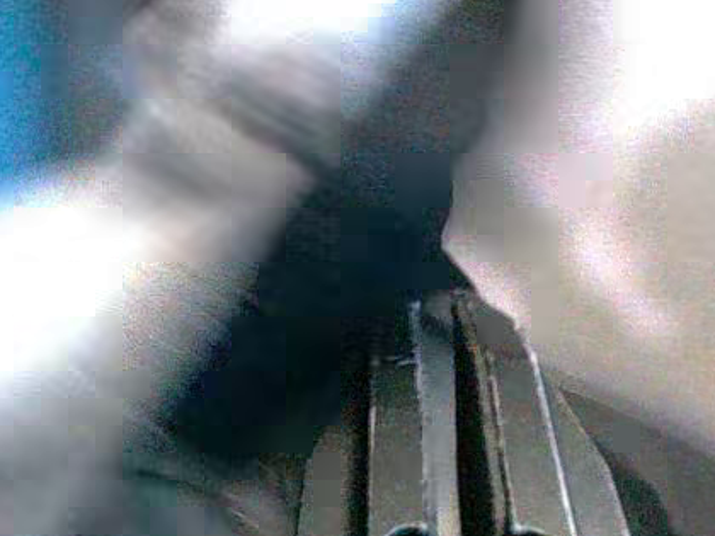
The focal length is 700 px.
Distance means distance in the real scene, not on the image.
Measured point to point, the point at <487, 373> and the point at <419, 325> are 1.0 cm apart.
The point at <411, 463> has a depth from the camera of 7.4 cm.
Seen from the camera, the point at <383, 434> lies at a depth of 7.7 cm.
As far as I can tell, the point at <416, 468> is 7.4 cm from the camera.
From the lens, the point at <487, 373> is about 7.8 cm away.
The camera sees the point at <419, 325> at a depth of 7.5 cm.
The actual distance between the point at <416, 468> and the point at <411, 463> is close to 0.1 cm.
